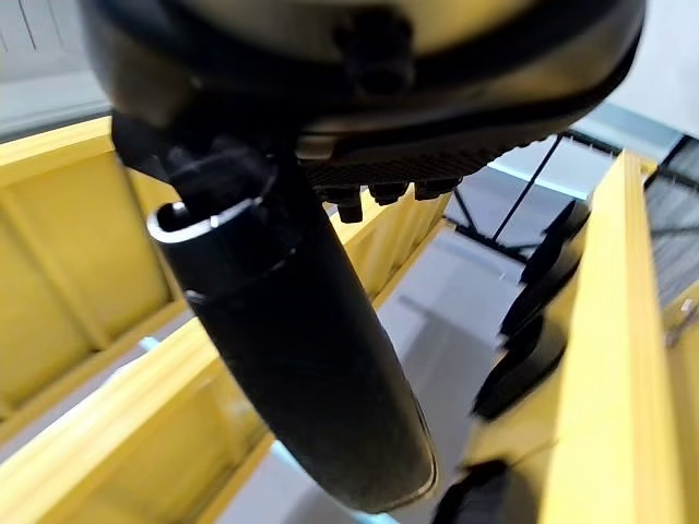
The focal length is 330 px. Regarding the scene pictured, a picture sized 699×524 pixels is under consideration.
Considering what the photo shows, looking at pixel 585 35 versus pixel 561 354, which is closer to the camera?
pixel 585 35

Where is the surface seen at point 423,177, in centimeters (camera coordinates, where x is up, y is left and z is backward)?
(2.1, -1.7, -7.4)

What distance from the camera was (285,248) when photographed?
5.2 centimetres

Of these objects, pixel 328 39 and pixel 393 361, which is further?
pixel 393 361

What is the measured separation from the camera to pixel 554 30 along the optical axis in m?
0.04

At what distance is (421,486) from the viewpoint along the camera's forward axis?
0.262ft

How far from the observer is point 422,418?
8.2 cm

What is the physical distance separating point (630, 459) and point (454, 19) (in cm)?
37.6

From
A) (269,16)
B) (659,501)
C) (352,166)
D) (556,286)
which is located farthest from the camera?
(556,286)

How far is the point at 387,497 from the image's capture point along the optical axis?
0.247ft

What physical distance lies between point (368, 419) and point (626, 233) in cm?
68.4

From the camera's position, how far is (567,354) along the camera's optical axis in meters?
0.48

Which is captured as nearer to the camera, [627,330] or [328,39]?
[328,39]

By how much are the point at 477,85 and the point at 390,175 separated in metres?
0.03

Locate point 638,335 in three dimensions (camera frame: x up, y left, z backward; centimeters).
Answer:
(-7.4, -33.7, -38.2)

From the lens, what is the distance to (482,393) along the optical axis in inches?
25.30

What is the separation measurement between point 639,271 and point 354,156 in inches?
23.36

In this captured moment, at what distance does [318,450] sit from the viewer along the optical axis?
6.7 cm

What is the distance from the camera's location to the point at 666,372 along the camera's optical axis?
1.135 ft

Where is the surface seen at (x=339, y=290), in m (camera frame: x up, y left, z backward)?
(-0.003, 0.002, -0.058)

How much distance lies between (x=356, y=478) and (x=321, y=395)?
0.084 ft

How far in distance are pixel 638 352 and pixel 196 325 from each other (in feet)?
1.54

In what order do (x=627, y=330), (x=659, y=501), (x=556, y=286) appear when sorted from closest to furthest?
1. (x=659, y=501)
2. (x=627, y=330)
3. (x=556, y=286)
